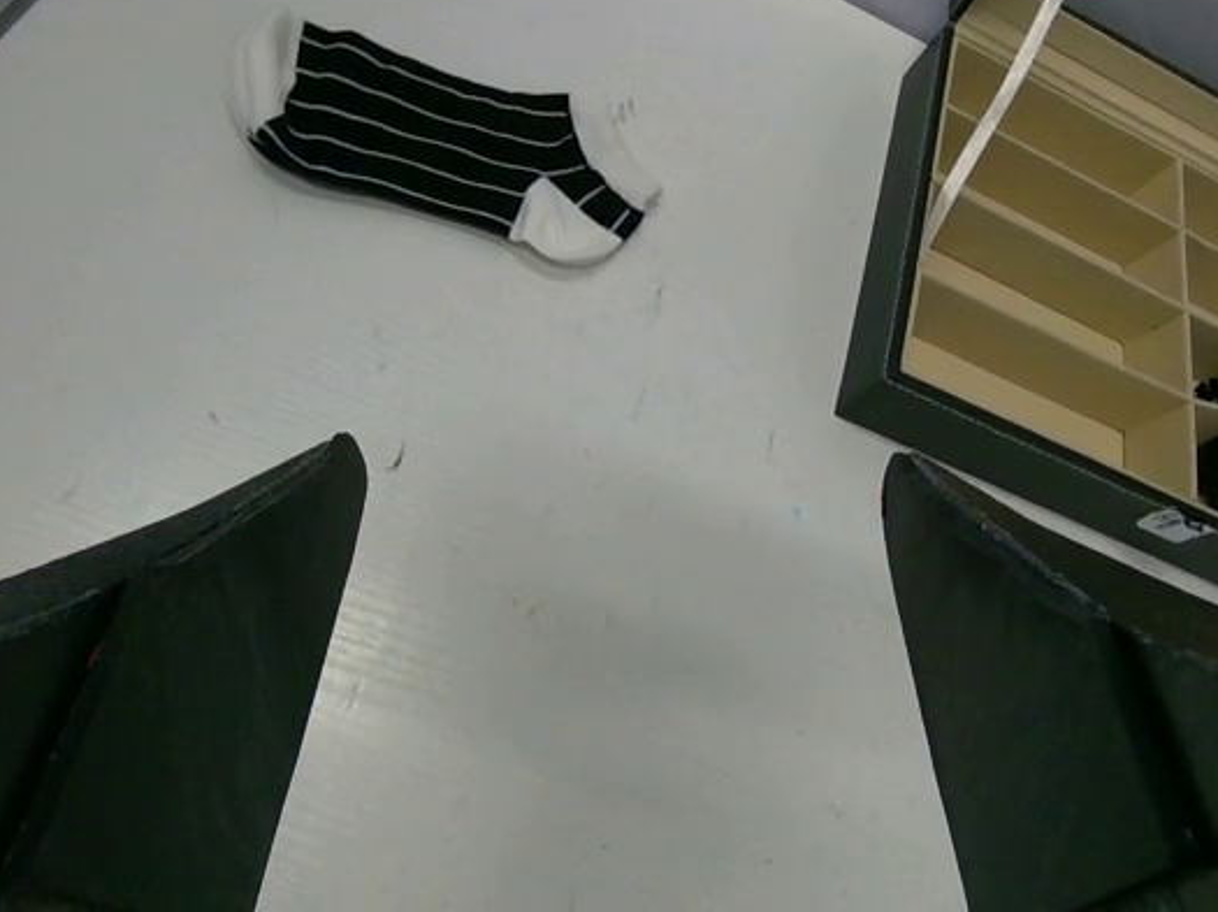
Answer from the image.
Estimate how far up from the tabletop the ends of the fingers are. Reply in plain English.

I'd estimate 8.6 inches.

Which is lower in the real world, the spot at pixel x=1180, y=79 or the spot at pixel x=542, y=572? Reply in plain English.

The spot at pixel x=542, y=572 is lower.

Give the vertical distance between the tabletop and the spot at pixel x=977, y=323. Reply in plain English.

Its height is 1.1 inches.

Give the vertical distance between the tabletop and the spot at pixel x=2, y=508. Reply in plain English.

It's 0.0 inches up.

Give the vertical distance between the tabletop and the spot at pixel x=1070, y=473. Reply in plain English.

Its height is 1.4 inches.

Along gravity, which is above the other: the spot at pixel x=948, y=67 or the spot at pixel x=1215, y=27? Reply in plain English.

It's the spot at pixel x=1215, y=27.

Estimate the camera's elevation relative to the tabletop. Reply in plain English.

The camera is at 14.0 inches.

